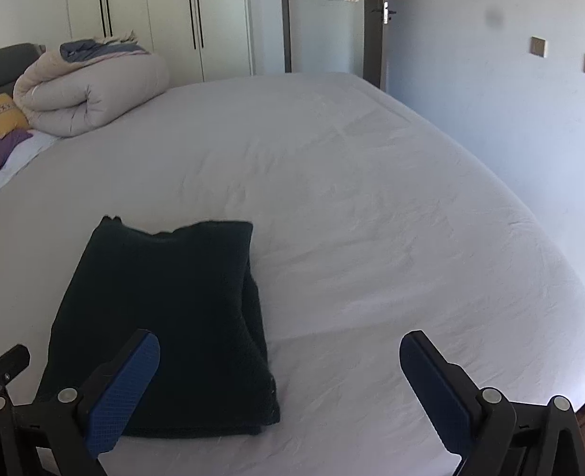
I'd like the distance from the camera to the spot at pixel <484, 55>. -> Looks like 1130 millimeters.
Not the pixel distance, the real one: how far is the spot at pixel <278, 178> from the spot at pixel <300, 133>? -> 224 millimeters or so.
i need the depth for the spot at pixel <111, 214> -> It's roughly 430 millimeters from the lens.
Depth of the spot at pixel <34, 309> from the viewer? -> It's 268 millimeters away.
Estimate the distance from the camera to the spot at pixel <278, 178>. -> I'd say 485 millimeters.
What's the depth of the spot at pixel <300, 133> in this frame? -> The camera is 652 millimeters from the spot at pixel <300, 133>.
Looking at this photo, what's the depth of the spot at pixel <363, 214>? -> It's roughly 403 millimeters from the lens.
